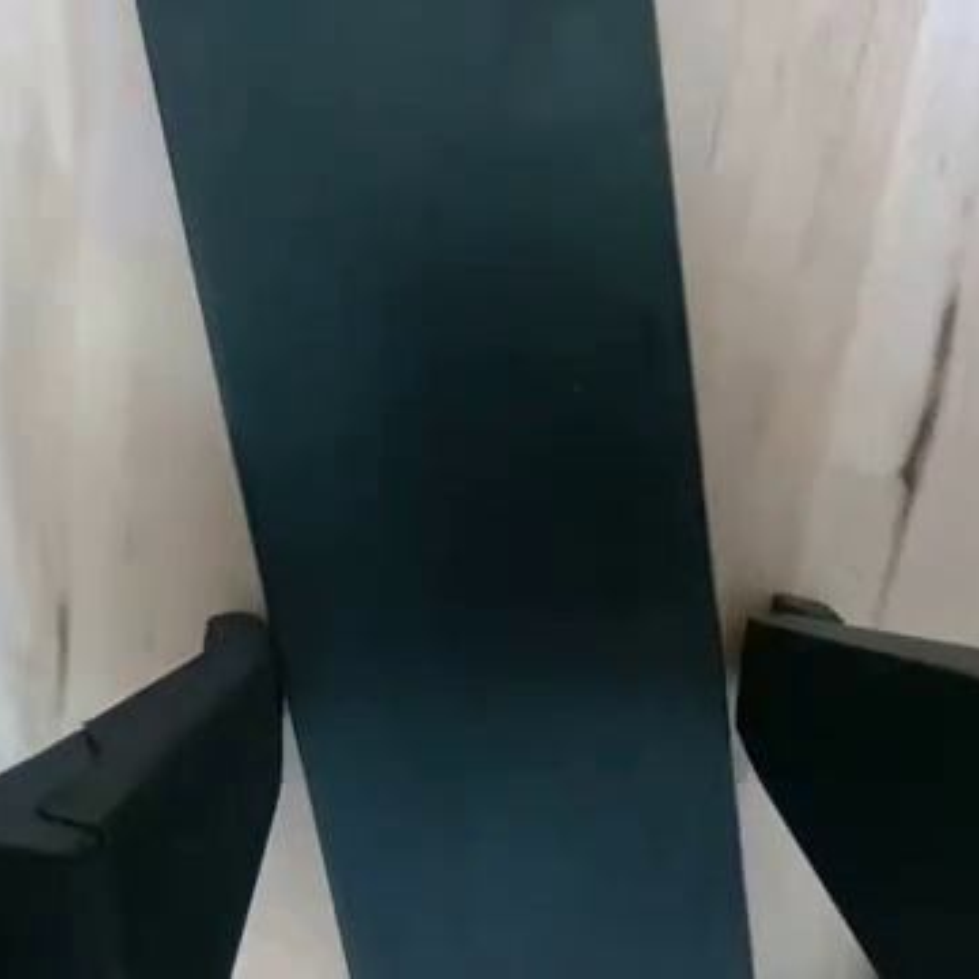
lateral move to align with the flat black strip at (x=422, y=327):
Left by 1.1 cm
